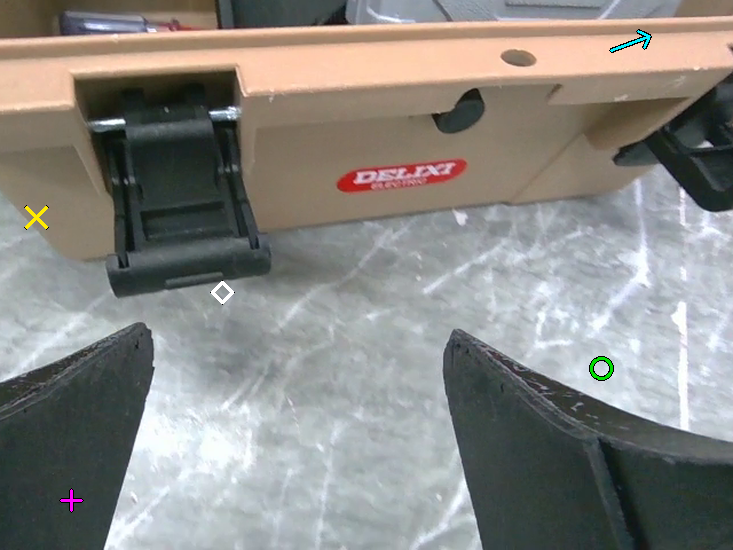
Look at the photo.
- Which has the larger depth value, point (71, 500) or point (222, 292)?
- point (222, 292)
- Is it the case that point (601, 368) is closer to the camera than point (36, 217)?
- no
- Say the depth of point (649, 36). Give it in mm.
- 213 mm
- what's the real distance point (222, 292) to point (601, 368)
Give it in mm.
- 259 mm
